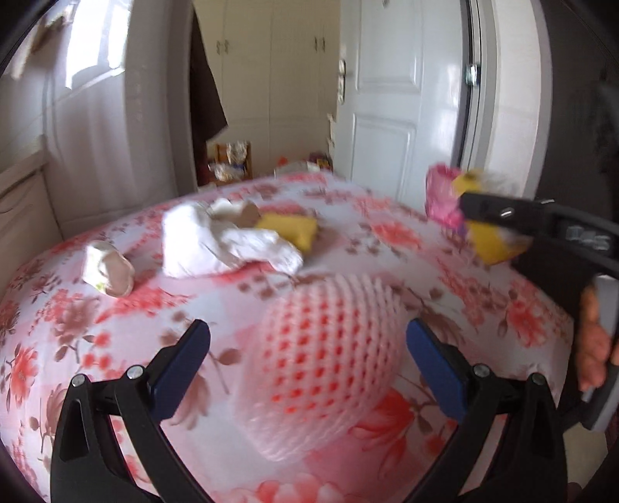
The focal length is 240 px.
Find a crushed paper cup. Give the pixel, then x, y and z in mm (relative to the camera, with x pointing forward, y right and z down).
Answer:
(108, 266), at (181, -205, 12)

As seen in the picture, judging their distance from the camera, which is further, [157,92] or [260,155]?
[260,155]

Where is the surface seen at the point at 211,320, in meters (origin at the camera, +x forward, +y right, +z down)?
(0.188, -0.083, 0.056)

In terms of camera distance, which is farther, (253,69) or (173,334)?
(253,69)

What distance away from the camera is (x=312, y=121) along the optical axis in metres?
1.928

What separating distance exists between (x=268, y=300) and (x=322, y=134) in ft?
7.051

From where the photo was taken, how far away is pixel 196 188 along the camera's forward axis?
614mm

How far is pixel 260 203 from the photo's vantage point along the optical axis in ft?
1.275

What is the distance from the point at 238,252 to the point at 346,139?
1.403 m

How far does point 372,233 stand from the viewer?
321 millimetres

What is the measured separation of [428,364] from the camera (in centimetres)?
8.4

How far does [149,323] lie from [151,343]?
0.078 feet

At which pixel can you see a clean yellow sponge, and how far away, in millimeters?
(290, 228), 257 millimeters

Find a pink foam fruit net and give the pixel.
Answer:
(321, 364)

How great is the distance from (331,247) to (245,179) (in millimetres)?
1613

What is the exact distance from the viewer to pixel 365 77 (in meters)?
1.028

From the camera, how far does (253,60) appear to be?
1.499m

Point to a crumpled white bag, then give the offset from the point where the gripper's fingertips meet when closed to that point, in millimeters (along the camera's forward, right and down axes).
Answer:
[201,239], offset (71, -97, -49)

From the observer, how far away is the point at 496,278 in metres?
0.244

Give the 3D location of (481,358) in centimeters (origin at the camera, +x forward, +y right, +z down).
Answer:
(15.4, 15.2, 9.1)

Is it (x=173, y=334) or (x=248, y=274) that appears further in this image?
(x=248, y=274)
